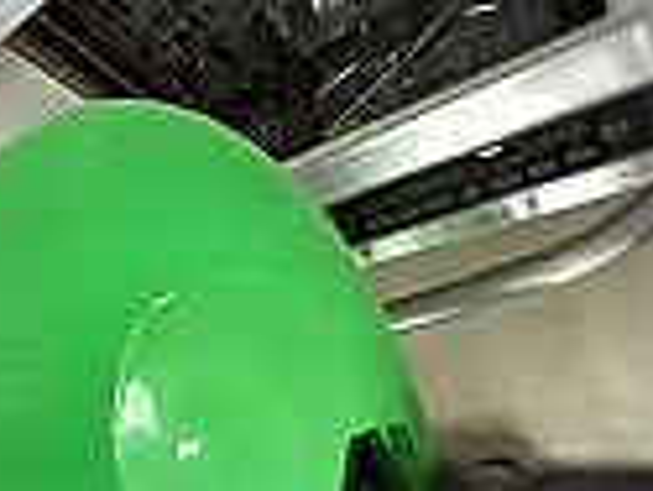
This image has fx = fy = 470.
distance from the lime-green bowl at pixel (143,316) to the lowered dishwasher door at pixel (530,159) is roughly 23.7 cm
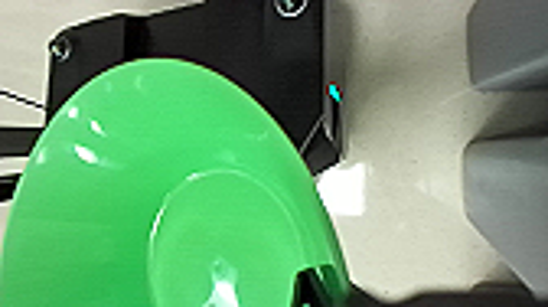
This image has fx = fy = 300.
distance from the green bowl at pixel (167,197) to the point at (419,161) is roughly 64.6 cm
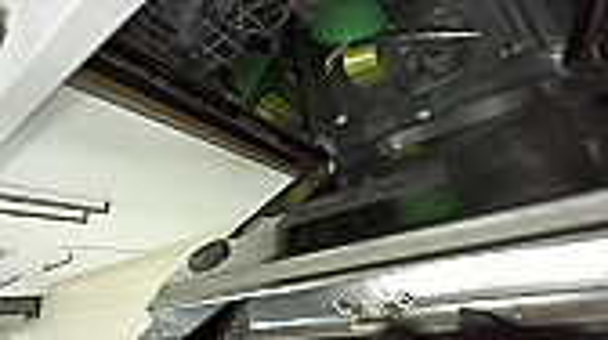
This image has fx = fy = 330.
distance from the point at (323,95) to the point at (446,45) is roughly 31.3 cm
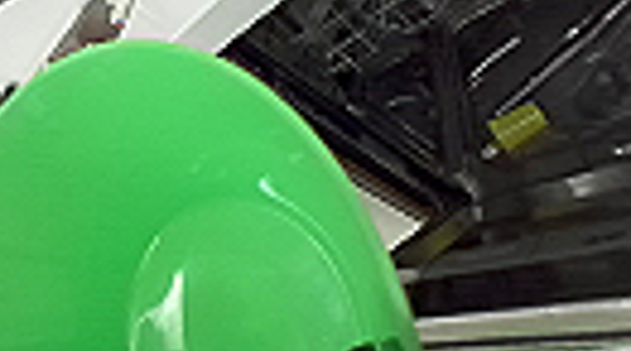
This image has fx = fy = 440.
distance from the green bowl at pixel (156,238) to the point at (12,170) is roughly 6.4 cm
